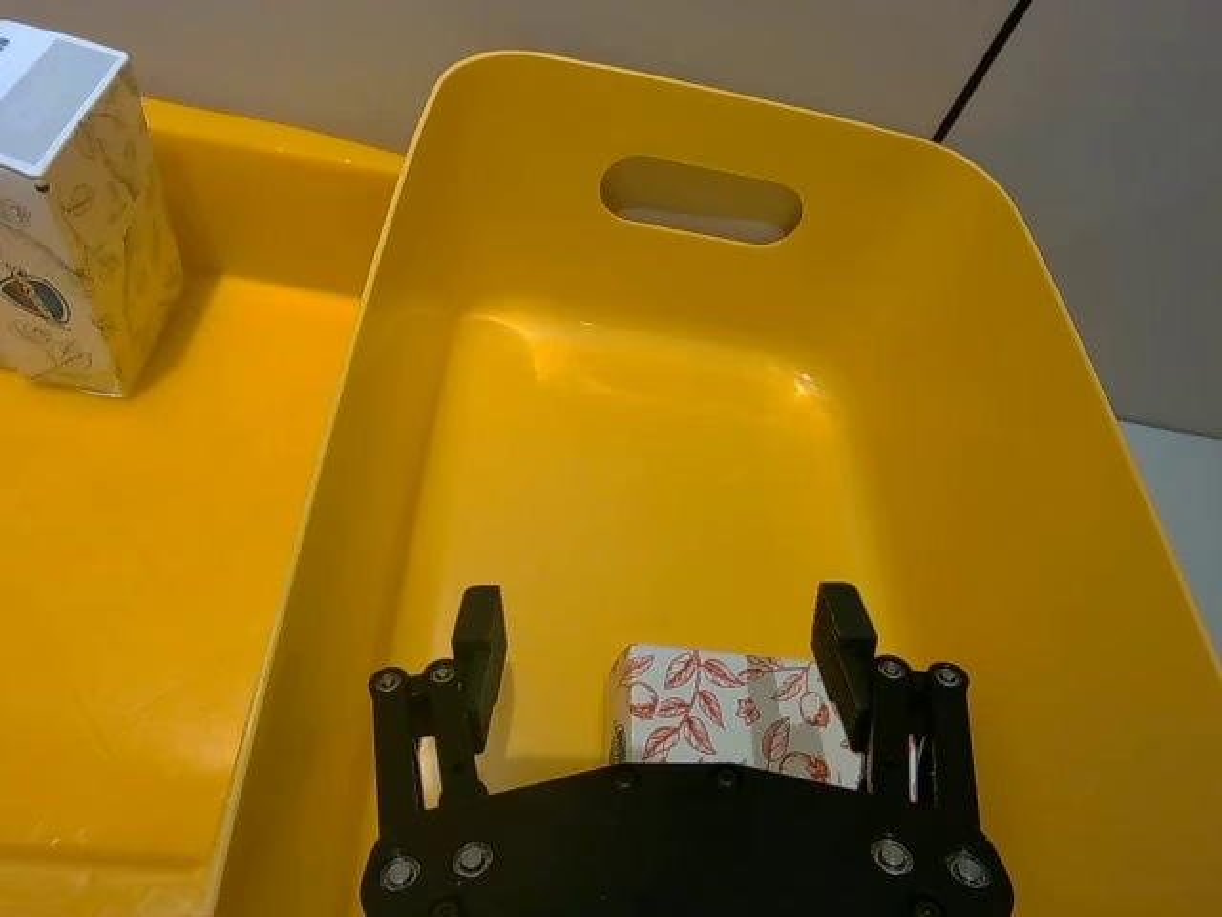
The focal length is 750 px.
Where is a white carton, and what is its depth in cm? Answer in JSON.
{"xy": [90, 272], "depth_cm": 22.6}
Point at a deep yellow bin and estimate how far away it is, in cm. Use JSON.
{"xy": [646, 428], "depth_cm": 31.9}
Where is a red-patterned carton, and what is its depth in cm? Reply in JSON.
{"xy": [684, 705], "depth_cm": 22.7}
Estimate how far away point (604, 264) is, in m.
0.314
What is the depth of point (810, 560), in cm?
30.4
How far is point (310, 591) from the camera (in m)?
0.151
